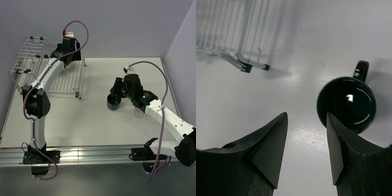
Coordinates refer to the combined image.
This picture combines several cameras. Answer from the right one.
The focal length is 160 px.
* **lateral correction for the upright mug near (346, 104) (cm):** 7.3 to the right
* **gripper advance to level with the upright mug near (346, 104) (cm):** 11.2
